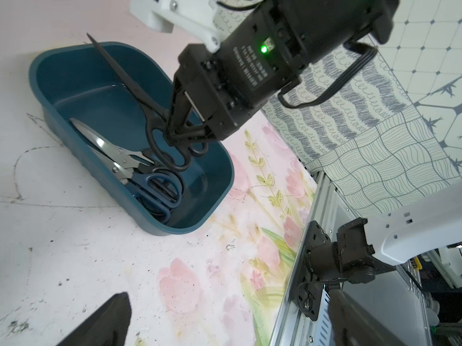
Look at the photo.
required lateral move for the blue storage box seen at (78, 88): left
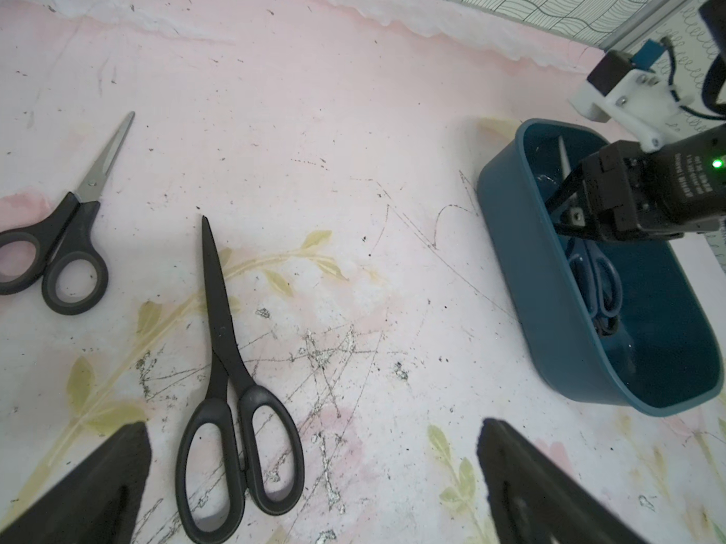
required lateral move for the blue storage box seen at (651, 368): right
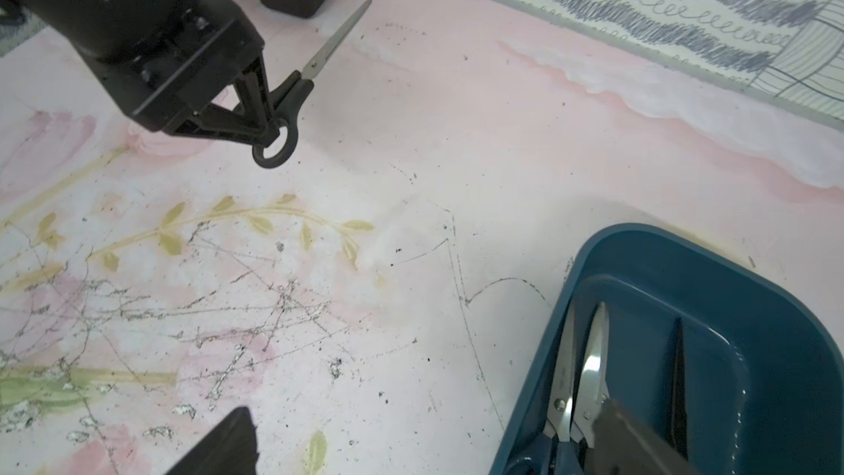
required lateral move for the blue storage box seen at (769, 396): right
